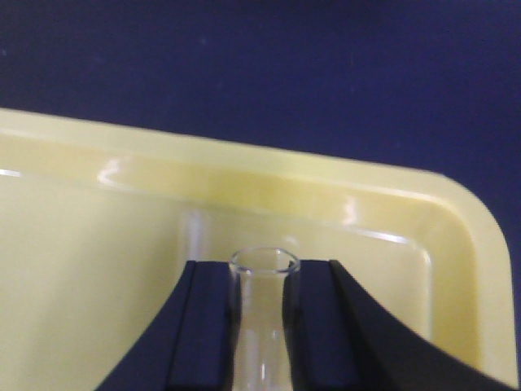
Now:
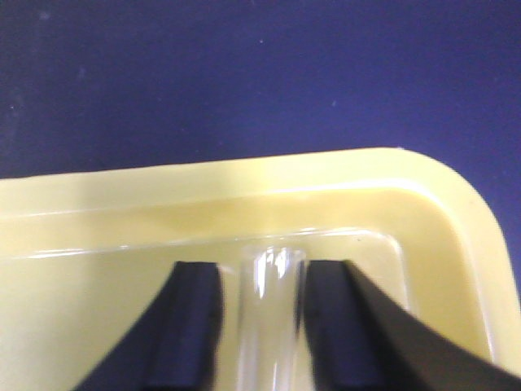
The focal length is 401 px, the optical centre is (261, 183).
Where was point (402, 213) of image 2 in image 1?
[435, 226]
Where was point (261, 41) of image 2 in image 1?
[353, 89]
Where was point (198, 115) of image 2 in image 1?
[295, 129]
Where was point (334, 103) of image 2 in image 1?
[398, 144]
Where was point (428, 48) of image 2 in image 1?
[481, 121]
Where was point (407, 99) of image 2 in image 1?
[457, 153]
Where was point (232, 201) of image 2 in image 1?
[311, 184]
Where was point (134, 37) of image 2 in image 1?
[262, 68]
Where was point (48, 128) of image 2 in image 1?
[189, 115]
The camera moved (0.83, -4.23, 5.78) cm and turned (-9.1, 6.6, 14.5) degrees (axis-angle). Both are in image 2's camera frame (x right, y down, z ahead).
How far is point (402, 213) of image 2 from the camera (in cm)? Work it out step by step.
In image 1: (435, 226)
Lens distortion: small
With the camera's turn undone = (435, 226) rotated by (9.1, -6.6, -14.5) degrees = (380, 125)
Disparity in y = 125 − 213 = -88 px
Pixels from centre = 125 − 183 = -58 px
Depth = (focal length × move down − pixels from centre × move ahead) ÷ disparity = (401 × (-4.23) − (-58) × 5.78) ÷ (-88) = (-1696.23 − (-335.24)) ÷ (-88) = -1360.99 ÷ (-88) = 15.5 cm
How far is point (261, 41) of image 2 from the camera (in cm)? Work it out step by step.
In image 1: (353, 89)
Lens distortion: small
With the camera's turn undone = (353, 89) rotated by (9.1, -6.6, -14.5) degrees = (274, 6)
Disparity in y = 6 − 41 = -35 px
Pixels from centre = 6 − 183 = -177 px
Depth = (focal length × move down − pixels from centre × move ahead) ÷ disparity = (401 × (-4.23) − (-177) × 5.78) ÷ (-35) = (-1696.23 − (-1023.06)) ÷ (-35) = -673.17 ÷ (-35) = 19.2 cm
